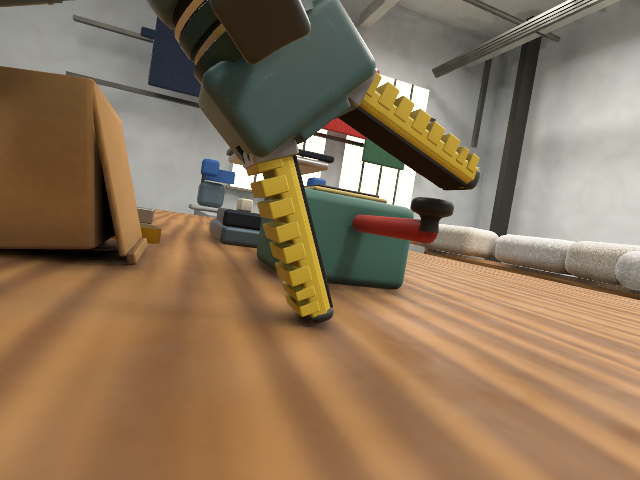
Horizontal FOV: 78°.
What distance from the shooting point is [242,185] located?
4770 mm

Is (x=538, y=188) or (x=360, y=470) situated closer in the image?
(x=360, y=470)

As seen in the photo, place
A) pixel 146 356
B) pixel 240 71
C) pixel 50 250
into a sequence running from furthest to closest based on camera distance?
1. pixel 50 250
2. pixel 240 71
3. pixel 146 356

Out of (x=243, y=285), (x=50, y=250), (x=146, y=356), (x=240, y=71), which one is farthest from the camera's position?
(x=50, y=250)

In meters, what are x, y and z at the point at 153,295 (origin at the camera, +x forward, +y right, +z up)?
(0.227, -0.096, -0.032)

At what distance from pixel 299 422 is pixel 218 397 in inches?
1.02

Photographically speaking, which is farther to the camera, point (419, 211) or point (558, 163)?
point (558, 163)

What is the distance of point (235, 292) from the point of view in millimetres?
270

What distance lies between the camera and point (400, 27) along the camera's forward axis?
17.623 feet

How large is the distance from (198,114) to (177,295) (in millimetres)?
4799

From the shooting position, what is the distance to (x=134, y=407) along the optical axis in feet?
0.345

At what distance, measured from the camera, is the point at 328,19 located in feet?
0.612

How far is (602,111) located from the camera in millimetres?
4464

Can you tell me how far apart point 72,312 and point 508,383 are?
193 millimetres

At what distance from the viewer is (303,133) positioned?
19.3 cm

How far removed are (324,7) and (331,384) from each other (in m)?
0.166

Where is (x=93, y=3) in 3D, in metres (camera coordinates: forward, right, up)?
(4.144, -2.374, 2.479)

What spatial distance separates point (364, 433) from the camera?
0.110 m

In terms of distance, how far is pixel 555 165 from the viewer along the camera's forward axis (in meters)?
4.933

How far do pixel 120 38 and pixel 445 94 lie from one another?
422.2 cm

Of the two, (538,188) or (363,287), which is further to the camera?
(538,188)

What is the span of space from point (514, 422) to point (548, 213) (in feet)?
18.269

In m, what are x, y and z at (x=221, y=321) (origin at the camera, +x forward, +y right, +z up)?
(0.197, -0.049, -0.041)
